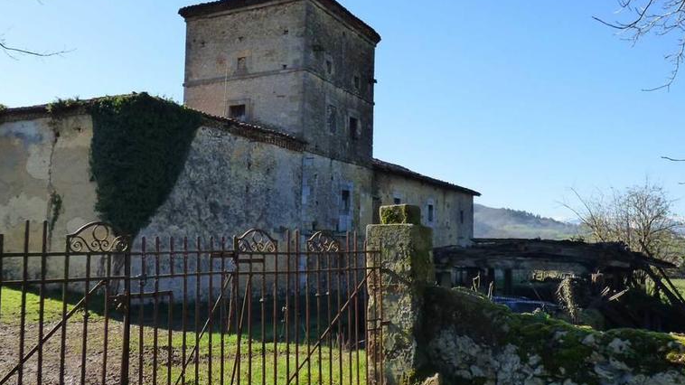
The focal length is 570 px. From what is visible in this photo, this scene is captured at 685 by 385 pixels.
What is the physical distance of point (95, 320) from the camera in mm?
11714

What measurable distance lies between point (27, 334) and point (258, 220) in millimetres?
8957

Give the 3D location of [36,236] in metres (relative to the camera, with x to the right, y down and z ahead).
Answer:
(-7.78, 1.11, 14.43)

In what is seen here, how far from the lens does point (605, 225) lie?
2984 centimetres

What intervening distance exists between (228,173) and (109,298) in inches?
524

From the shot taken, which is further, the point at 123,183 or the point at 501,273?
the point at 501,273

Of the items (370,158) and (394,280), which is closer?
(394,280)

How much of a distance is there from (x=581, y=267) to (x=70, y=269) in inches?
495

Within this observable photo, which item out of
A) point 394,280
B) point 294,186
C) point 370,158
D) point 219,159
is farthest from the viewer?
point 370,158

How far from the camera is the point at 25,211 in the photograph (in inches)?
591

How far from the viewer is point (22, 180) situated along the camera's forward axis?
49.7 ft

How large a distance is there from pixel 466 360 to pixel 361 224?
18.1m

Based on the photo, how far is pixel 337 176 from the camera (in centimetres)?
2181

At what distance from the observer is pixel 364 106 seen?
78.7ft

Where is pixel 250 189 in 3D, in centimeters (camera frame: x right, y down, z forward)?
(-285, -10, 1765)

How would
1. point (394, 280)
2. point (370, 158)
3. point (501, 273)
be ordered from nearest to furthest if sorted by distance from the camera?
point (394, 280) < point (370, 158) < point (501, 273)

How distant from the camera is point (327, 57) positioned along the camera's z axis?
2141 cm

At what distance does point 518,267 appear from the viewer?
603 inches

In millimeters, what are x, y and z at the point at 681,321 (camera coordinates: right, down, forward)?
(8147, 3090, 13758)

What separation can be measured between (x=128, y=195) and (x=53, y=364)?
623 cm

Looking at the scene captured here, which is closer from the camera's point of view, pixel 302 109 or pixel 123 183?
pixel 123 183

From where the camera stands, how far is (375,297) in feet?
18.3

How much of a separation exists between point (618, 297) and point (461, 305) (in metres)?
10.7
